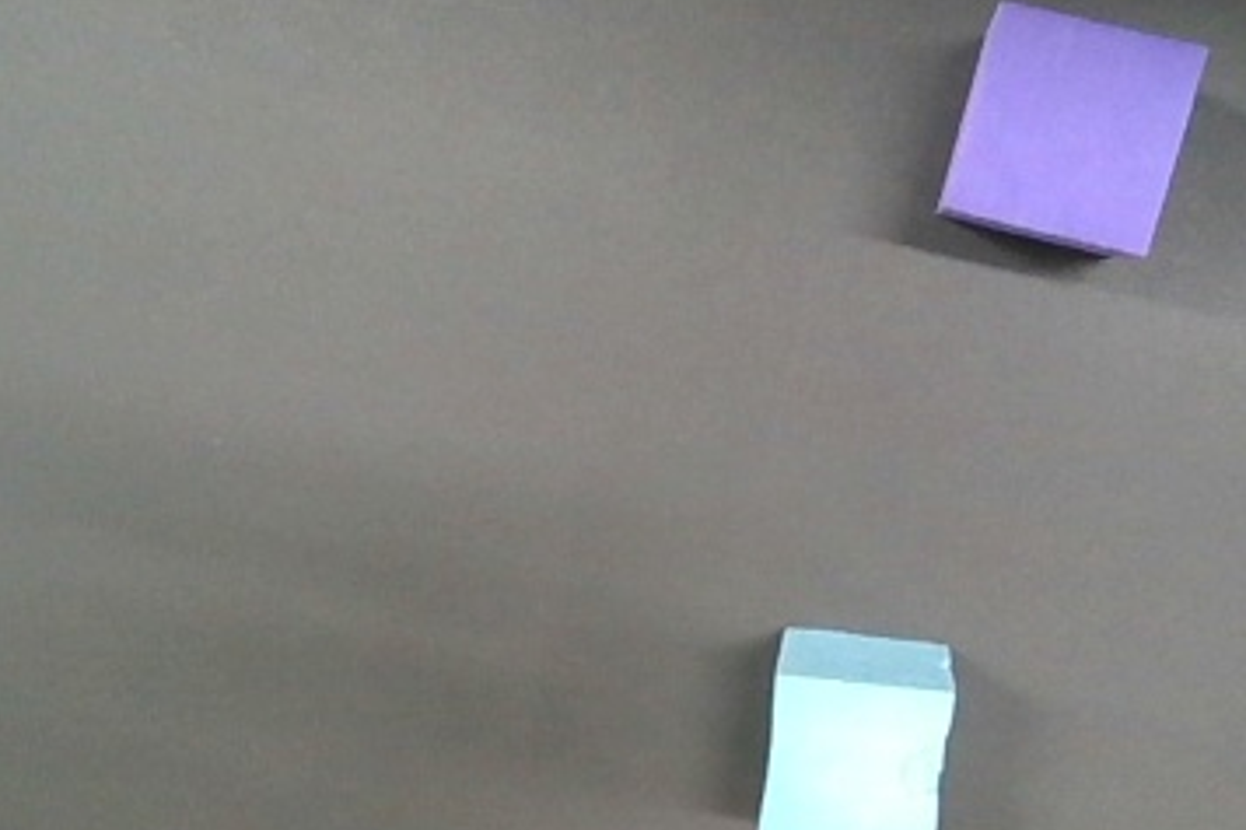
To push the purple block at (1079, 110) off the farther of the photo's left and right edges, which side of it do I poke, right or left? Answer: Right
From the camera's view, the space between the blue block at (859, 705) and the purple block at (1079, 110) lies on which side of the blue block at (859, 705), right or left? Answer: Right
